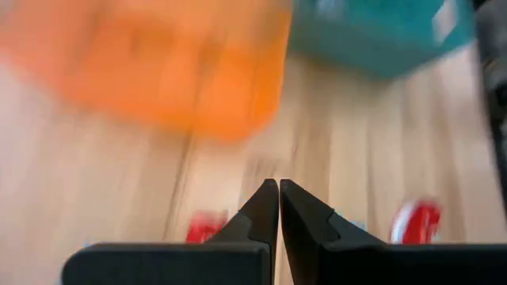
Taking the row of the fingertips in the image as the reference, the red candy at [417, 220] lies below it.
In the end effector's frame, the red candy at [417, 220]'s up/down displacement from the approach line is 9.9 cm down.
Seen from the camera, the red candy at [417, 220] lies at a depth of 24.9 cm.
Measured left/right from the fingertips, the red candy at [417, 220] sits 14.7 cm right.
